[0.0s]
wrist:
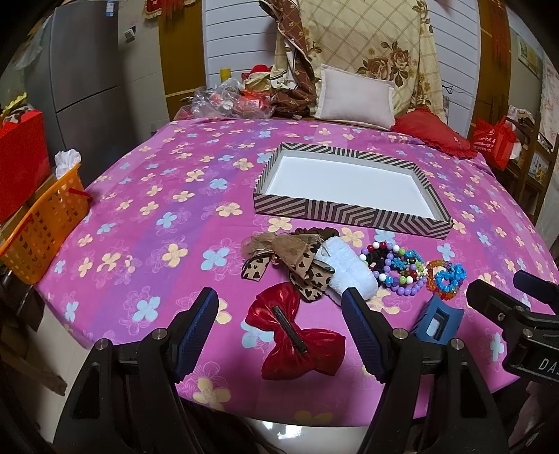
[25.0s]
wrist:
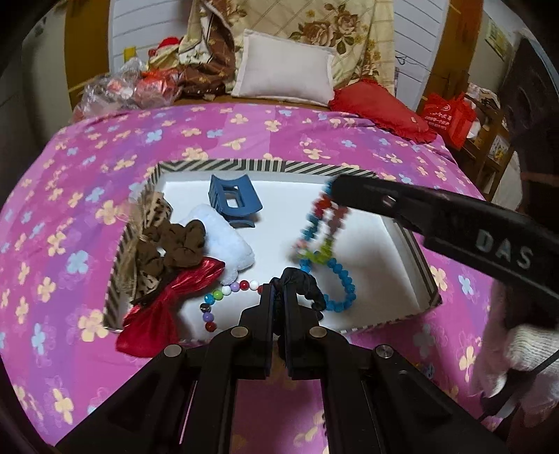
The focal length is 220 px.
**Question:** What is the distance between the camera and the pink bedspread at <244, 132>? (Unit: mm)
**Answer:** approximately 401 mm

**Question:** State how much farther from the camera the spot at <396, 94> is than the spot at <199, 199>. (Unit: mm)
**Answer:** approximately 634 mm

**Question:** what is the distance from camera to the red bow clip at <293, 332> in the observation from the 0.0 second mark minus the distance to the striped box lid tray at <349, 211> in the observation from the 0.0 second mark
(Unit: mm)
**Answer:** approximately -111 mm

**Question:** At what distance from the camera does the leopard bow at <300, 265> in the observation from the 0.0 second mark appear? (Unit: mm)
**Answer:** approximately 199 mm

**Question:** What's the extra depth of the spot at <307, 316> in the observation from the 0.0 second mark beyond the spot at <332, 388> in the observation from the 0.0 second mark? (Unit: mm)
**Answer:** approximately 56 mm

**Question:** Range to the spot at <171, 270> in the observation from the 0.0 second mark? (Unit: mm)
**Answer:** approximately 254 mm

